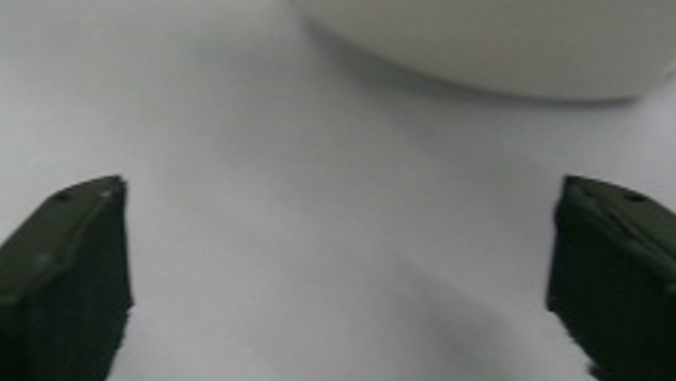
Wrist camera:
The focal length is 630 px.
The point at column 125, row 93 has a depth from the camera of 15.5 cm.
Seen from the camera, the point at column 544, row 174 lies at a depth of 14.6 cm.
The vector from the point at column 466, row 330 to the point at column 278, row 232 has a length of 4.4 cm.
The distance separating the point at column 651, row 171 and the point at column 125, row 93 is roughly 12.6 cm.
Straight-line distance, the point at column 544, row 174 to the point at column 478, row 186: 1.5 cm.
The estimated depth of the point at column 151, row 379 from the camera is 12.5 cm.
